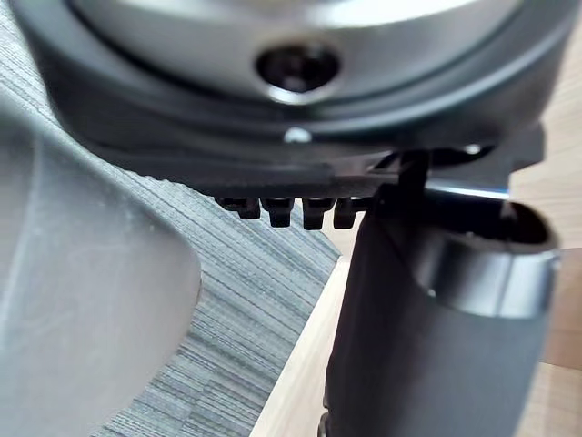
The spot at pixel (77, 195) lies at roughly 0.095 metres from the camera.
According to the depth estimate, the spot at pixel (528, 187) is 0.260 metres from the camera.
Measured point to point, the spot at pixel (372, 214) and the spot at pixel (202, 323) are 0.497 metres apart.
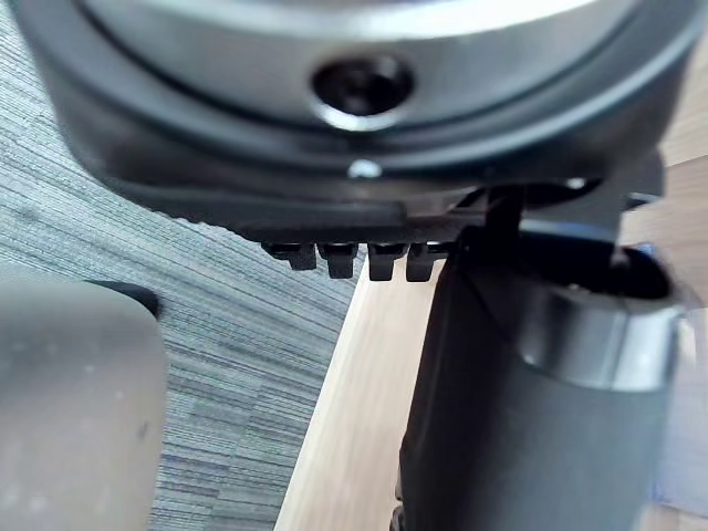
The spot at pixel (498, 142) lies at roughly 0.045 metres from the camera.
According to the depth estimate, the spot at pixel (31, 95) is 0.471 metres from the camera.
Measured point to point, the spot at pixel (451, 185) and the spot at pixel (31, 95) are 0.714 metres apart.
